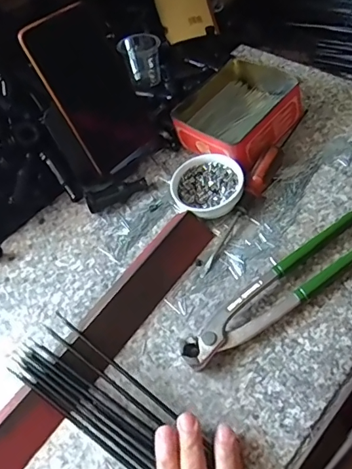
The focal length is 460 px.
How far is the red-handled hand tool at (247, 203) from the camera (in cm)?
44.2
